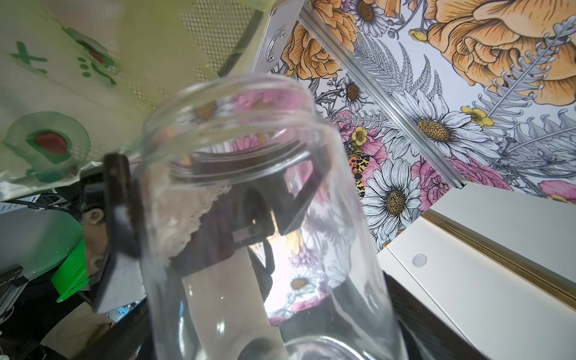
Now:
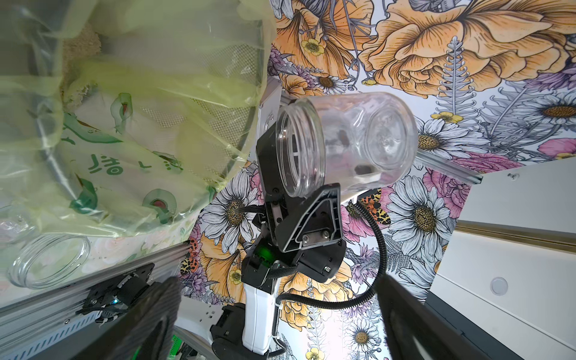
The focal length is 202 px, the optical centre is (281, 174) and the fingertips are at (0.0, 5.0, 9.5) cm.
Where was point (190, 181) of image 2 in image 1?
[128, 105]
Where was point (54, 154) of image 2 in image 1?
out of view
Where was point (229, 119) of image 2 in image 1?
[216, 19]
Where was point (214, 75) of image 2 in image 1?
out of view
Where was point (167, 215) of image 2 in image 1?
[63, 166]
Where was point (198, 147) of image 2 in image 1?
[155, 49]
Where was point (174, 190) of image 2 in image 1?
[89, 118]
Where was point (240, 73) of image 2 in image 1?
out of view
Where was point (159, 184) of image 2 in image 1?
[57, 102]
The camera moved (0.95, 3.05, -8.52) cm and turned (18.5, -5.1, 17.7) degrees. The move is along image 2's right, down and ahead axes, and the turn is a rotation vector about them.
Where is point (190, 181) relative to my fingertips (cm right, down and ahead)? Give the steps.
Same point in image 1: (128, 105)
Lens distortion: small
Corrected for the turn = (128, 105) rotated by (-18.5, 5.1, -17.7) degrees = (154, 216)
Disparity in x = 154 - 190 = -36 px
Pixels from centre = 154 - 281 = -127 px
Depth = (focal length * move right - pixels from centre * move ahead) / disparity = (202 * 0.95 - (-127) * (-8.52)) / (-36) = (191.9 - 1082.04) / (-36) = -890.14 / (-36) = 24.7 cm
Right of the camera = (x - centre x) * depth / focal length = (190 - 281) * 24.7 / 202 = -11.1 cm
Down from the camera = (y - centre y) * depth / focal length = (181 - 174) * 24.7 / 202 = 0.9 cm
Offset = (right, down, depth) - fingertips = (-11.1, 0.9, 24.7) - (0.0, 5.0, 9.5) = (-11.1, -4.1, 15.2) cm
Would the fingertips close on that exact spot? no
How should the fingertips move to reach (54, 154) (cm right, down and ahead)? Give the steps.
Same point in image 1: out of view, so can't triangulate
Estimated depth: about 10.0 cm
Right of the camera = (x - centre x) * depth / focal length = (54 - 281) * 10.0 / 202 = -11.2 cm
Down from the camera = (y - centre y) * depth / focal length = (154 - 174) * 10.0 / 202 = -1.0 cm
Offset = (right, down, depth) - fingertips = (-11.2, -1.0, 10.0) - (0.0, 5.0, 9.5) = (-11.2, -6.0, 0.5) cm
Would the fingertips close on that exact spot? no
